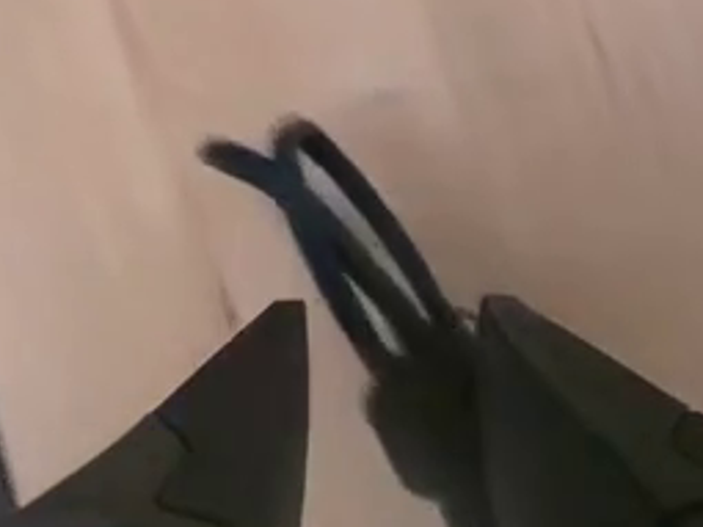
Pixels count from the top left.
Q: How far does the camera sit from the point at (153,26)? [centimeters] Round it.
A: 15 cm
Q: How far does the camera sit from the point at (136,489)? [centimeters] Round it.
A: 6 cm
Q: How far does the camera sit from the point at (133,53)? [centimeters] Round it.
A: 15 cm
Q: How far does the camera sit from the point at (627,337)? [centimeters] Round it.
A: 13 cm
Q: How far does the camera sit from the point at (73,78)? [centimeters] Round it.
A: 15 cm
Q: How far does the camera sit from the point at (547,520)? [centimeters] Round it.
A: 8 cm
